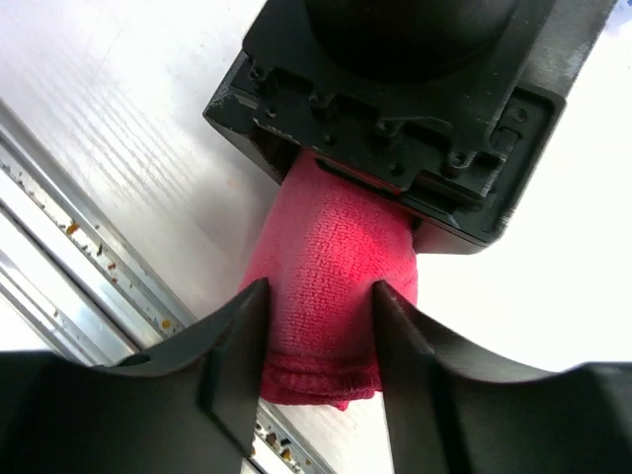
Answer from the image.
1. Determine whether the pinkish-red towel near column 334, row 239 is within 1.3 centimeters of the end-effector fingertips. Reply YES or NO.
NO
